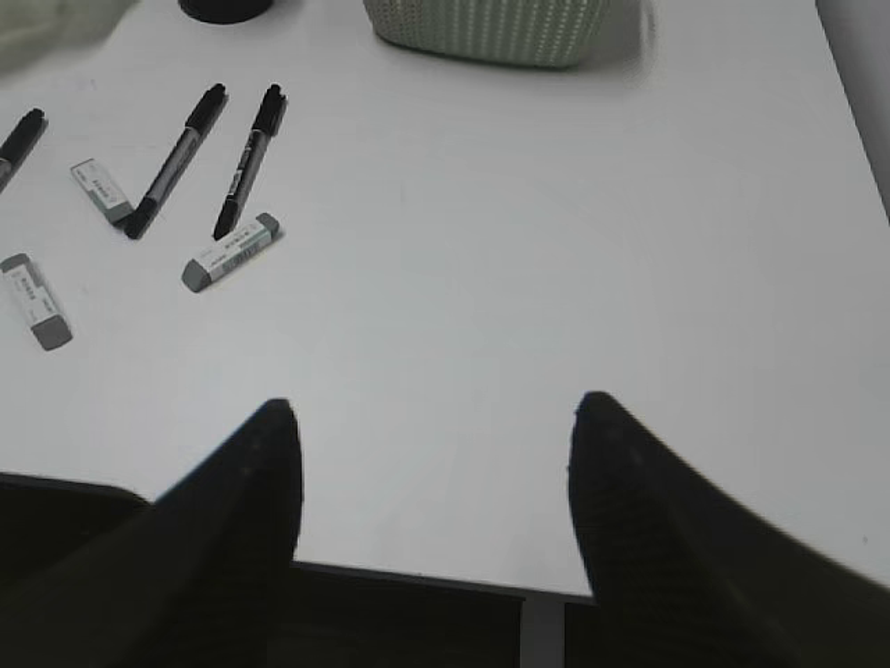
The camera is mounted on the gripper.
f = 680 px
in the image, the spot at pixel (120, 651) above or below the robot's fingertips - below
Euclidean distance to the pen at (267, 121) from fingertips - 38.0 centimeters
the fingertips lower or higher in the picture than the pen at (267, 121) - lower
